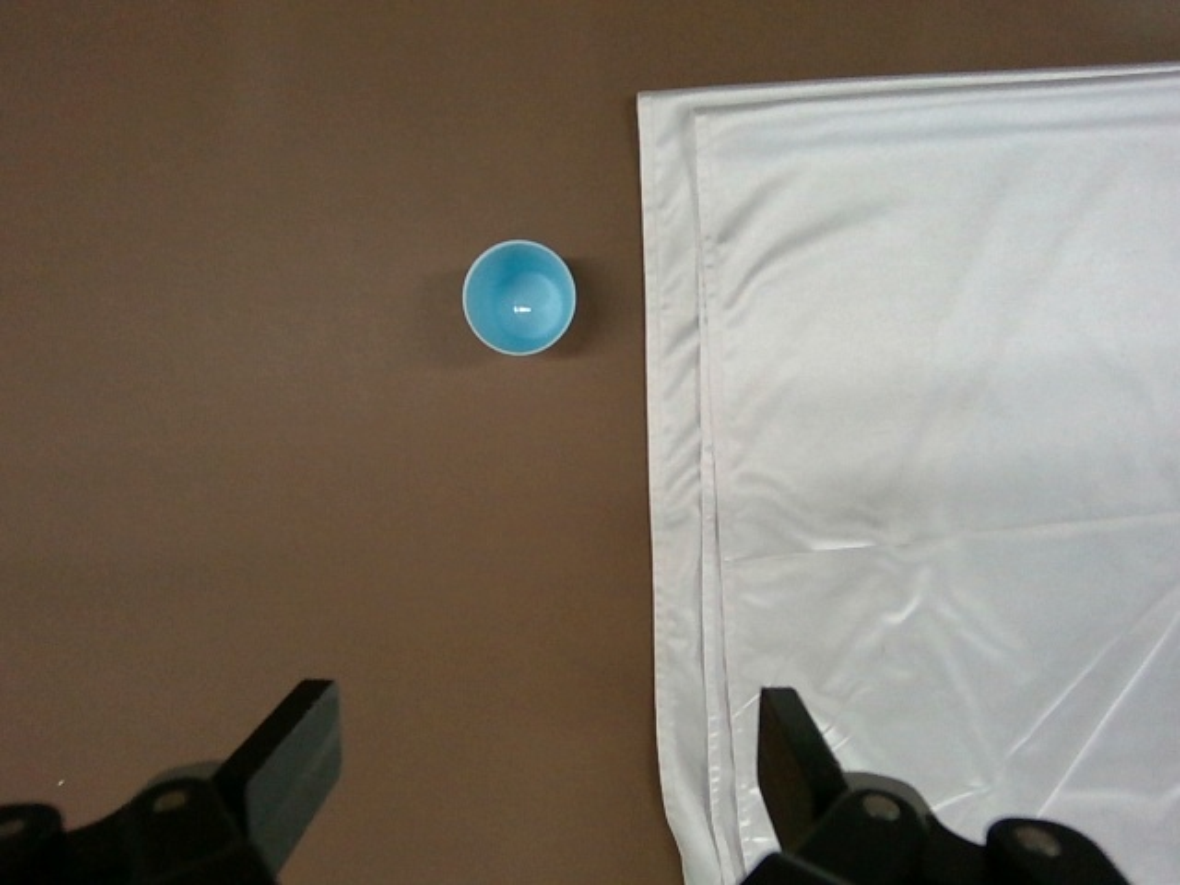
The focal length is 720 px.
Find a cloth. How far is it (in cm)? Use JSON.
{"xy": [915, 290], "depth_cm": 56.3}
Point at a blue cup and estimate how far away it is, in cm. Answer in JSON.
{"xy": [519, 286], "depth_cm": 56.0}
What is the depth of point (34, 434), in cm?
57.2
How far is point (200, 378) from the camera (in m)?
0.568
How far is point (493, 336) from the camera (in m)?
0.537
